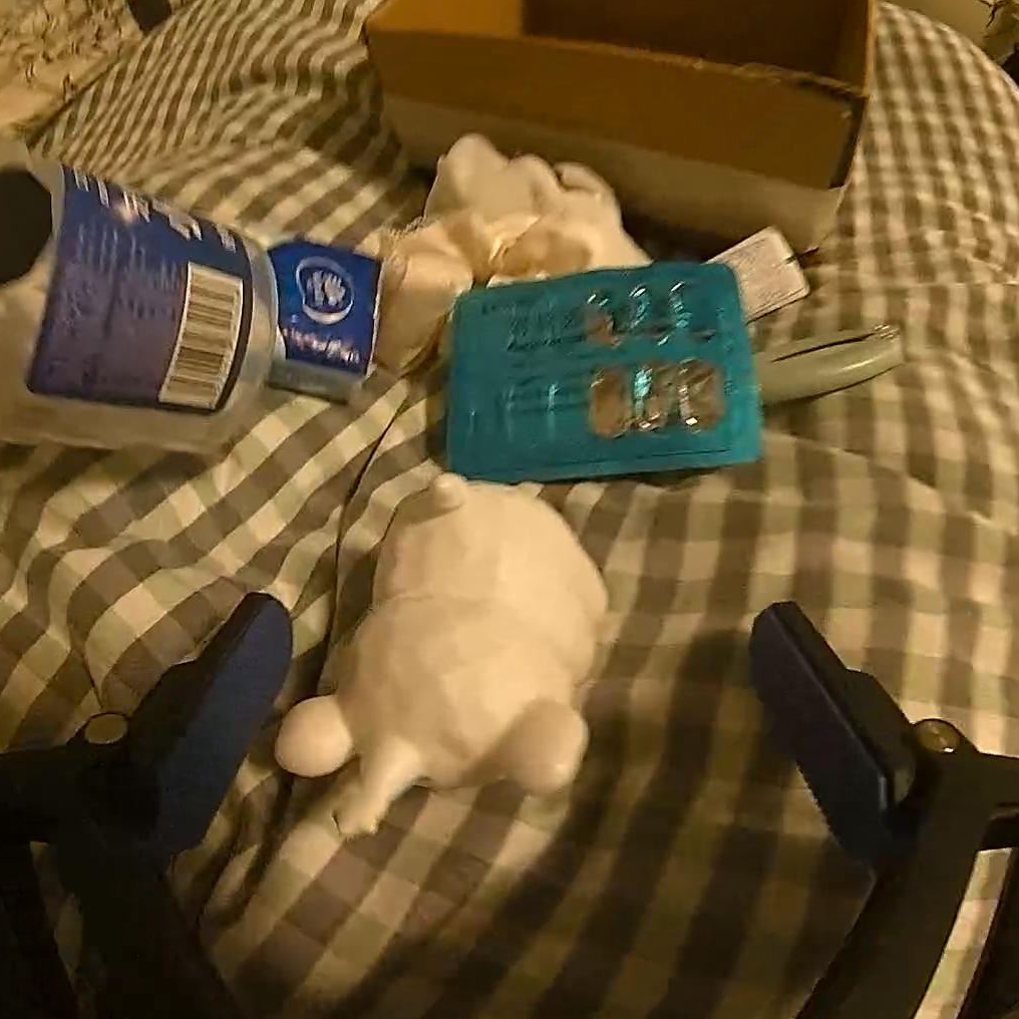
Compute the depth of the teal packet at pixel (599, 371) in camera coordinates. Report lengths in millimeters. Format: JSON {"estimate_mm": 182}
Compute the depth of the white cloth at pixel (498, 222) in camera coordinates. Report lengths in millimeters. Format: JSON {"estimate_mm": 217}
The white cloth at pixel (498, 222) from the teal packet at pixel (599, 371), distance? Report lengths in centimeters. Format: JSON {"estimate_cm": 7.5}
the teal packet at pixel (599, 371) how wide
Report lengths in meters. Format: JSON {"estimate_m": 0.094}
